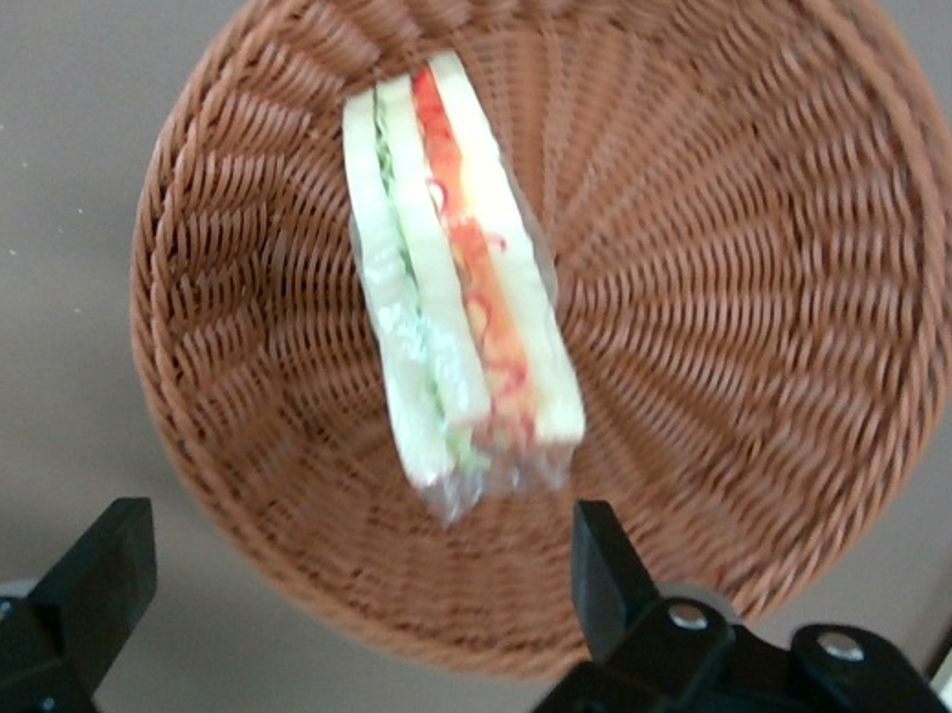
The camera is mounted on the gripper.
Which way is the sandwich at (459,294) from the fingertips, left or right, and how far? 2.3 cm right
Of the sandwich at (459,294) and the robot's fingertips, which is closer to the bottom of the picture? the robot's fingertips
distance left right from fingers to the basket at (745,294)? 14.4 cm right
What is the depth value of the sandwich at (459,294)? around 19.7 cm
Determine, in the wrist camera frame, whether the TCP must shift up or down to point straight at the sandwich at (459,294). up
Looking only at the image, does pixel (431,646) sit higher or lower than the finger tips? lower
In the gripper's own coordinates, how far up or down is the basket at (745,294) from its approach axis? 2.7 cm up
